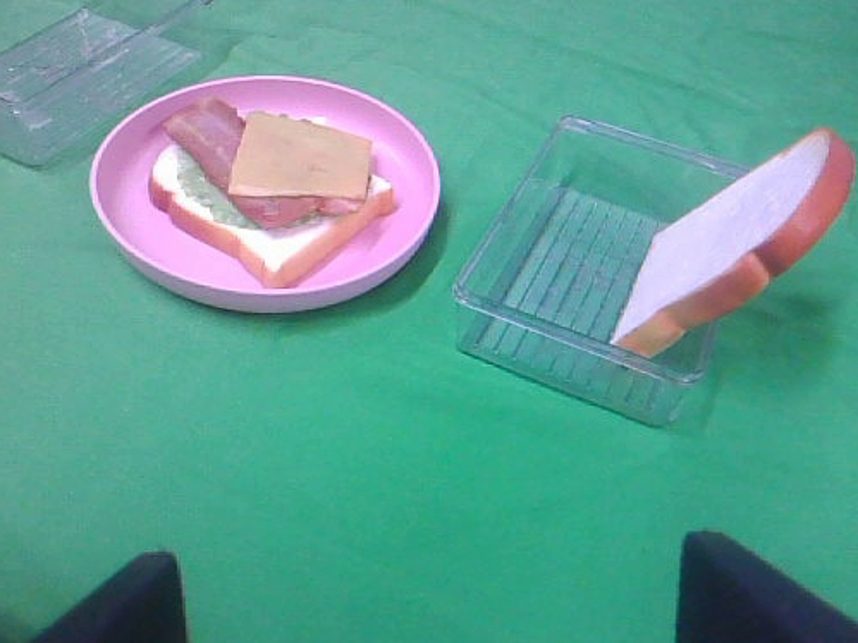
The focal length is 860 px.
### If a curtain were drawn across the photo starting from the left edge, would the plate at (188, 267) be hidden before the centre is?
Yes

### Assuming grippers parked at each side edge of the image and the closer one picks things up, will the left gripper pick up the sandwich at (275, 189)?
Yes

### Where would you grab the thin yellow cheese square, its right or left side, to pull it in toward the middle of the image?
Right

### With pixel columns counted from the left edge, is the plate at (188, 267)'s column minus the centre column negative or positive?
Negative

